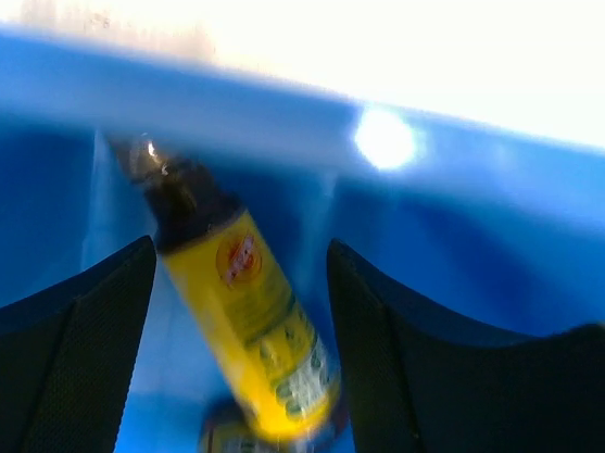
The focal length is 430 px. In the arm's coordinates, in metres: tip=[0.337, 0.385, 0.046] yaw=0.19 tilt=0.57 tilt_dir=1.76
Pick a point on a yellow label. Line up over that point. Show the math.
Yellow label: at (280, 372)
Where the gripper would land: (239, 247)
Offset right in the image ≈ 0.016 m
Offset up in the image ≈ -0.041 m
Image right, in the arm's axes = (cos(yaw), sin(yaw)) = (cos(0.19), sin(0.19)) = (0.982, 0.189)
Image up, in the arm's axes = (-sin(yaw), cos(yaw)) = (-0.189, 0.982)
Move = offset right × image right + offset up × image up = 0.016 × (0.982, 0.189) + (-0.041) × (-0.189, 0.982) = (0.023, -0.037) m
Target = tip + move = (0.337, 0.385) + (0.023, -0.037) = (0.360, 0.348) m
Length of the move = √(0.023² + (-0.037)²) = 0.044 m
Lined up to begin with (within 0.02 m)? 0.044 ≥ 0.02, so no
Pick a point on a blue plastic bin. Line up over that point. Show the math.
Blue plastic bin: at (464, 239)
Where the gripper would land: (239, 247)
Offset right in the image ≈ 0.064 m
Offset up in the image ≈ 0.016 m
Image right, in the arm's axes = (cos(yaw), sin(yaw)) = (cos(0.19), sin(0.19)) = (0.982, 0.189)
Image up, in the arm's axes = (-sin(yaw), cos(yaw)) = (-0.189, 0.982)
Move = offset right × image right + offset up × image up = 0.064 × (0.982, 0.189) + 0.016 × (-0.189, 0.982) = (0.060, 0.028) m
Target = tip + move = (0.337, 0.385) + (0.060, 0.028) = (0.397, 0.413) m
Length of the move = √(0.060² + 0.028²) = 0.066 m
Lined up to begin with (within 0.02 m)? 0.066 ≥ 0.02, so no
